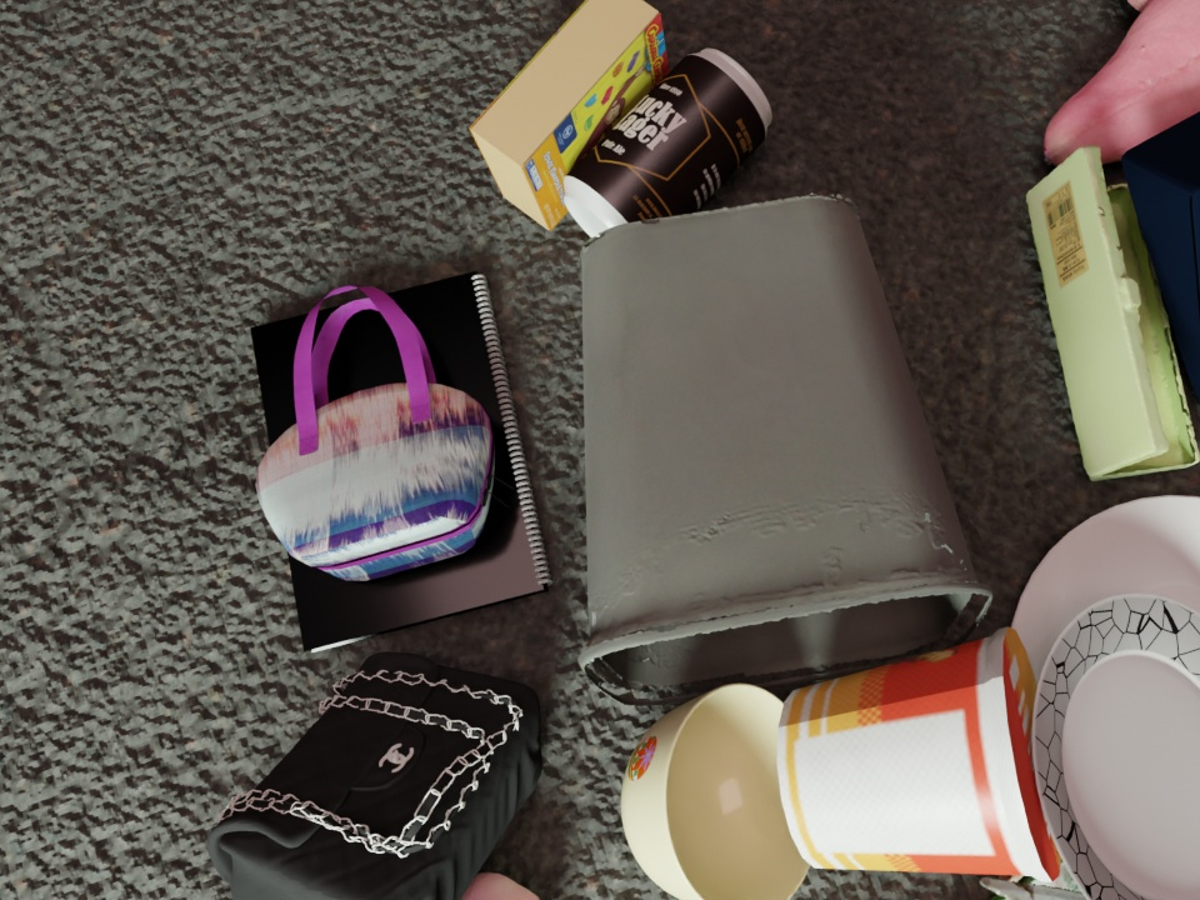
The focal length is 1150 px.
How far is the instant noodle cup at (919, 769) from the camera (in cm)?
59.9
